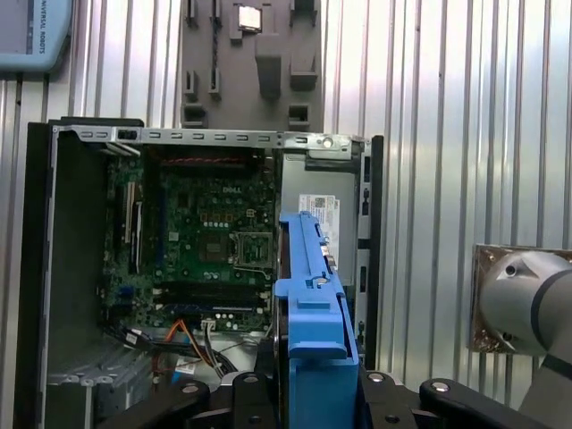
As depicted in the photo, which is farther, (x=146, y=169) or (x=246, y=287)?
(x=246, y=287)

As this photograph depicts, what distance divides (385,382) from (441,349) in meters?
0.488

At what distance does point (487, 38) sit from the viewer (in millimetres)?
541

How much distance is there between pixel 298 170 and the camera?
37.1 cm

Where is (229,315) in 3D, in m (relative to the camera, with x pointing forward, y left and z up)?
(0.497, 0.077, -0.135)

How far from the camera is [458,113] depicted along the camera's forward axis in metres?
0.537

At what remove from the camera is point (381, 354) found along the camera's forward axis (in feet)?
1.733

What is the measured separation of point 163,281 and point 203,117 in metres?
0.241

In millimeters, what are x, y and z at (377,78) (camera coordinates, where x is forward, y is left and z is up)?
(538, -143, 214)

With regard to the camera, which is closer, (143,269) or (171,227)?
(143,269)

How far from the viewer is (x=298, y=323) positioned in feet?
0.368

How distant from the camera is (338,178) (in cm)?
37.2

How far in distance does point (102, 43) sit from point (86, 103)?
0.312 ft

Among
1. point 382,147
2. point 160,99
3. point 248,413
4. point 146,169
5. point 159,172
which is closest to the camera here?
point 248,413

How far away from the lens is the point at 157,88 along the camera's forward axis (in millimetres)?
534

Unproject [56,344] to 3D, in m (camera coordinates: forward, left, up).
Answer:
(0.374, 0.242, -0.134)

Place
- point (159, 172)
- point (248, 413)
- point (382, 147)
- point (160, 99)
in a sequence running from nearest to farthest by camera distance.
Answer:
point (248, 413) → point (382, 147) → point (159, 172) → point (160, 99)

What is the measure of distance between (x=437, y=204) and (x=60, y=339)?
52.1 cm

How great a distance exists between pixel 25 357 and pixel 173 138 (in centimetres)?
26.3

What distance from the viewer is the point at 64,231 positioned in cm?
38.5

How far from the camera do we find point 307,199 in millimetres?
369

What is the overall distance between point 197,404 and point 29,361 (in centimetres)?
34.4

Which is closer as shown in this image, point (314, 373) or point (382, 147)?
point (314, 373)
